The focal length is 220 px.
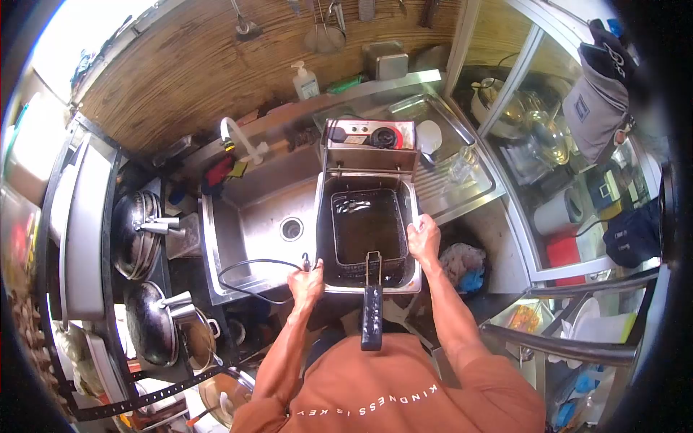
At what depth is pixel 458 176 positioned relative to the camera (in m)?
0.69

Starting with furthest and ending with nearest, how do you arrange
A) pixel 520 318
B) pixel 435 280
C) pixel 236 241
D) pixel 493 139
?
pixel 236 241
pixel 493 139
pixel 520 318
pixel 435 280

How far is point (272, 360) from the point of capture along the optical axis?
369mm

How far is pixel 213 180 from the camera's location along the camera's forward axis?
832 mm

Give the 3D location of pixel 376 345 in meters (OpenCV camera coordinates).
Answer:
(0.074, 0.244, 0.356)

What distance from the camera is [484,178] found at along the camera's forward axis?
2.333 feet

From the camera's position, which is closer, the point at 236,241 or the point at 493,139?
the point at 493,139

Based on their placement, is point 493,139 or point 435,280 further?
point 493,139

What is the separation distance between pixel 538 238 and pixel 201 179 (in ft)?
4.79

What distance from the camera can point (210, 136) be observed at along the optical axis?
2.577 ft

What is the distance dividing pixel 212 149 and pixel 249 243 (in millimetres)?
471

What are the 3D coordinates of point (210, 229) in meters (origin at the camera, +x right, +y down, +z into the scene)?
(-0.504, 0.062, 0.781)

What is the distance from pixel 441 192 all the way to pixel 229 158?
855 mm

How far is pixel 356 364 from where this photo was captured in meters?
0.33

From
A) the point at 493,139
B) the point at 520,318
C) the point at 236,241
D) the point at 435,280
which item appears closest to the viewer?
the point at 435,280

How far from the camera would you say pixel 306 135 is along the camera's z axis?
0.82 m

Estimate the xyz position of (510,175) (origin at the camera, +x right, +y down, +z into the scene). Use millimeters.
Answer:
(734, -163, 714)

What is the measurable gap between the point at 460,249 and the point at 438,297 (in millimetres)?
884

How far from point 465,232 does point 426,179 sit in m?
0.65

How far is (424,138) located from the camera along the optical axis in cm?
73.4

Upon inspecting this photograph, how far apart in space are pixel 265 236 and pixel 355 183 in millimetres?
589

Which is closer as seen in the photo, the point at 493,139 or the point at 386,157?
the point at 386,157

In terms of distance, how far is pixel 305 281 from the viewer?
472 mm
